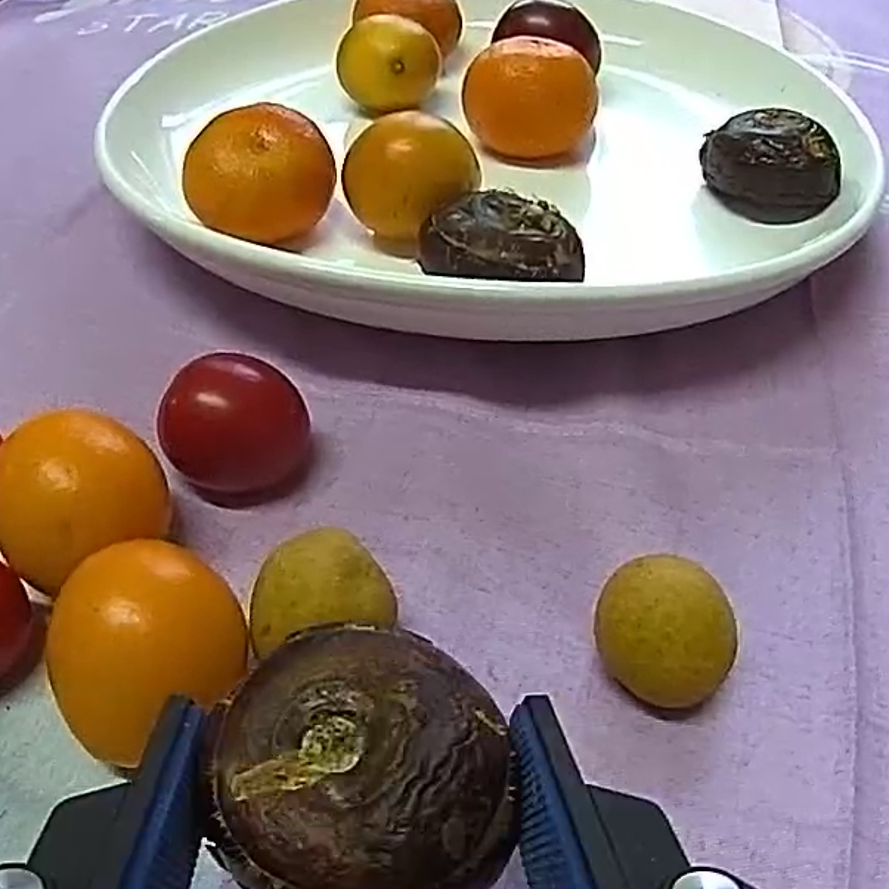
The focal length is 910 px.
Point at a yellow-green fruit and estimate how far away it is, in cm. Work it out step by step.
Location: (663, 620)
Endpoints: (622, 688), (708, 573)
Apparent span = sqrt((708 - 622)**2 + (688 - 573)**2) = 144 px
True span ~ 2.5 cm
Depth = focal length * true span / apparent span = 910 * 2.5 / 144 = 15.8 cm
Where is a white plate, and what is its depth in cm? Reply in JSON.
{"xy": [631, 161], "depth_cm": 28.3}
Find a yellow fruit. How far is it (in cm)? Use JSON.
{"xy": [393, 61], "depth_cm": 29.3}
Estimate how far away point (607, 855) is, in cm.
8.3
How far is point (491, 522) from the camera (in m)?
0.189
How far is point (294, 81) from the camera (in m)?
0.338
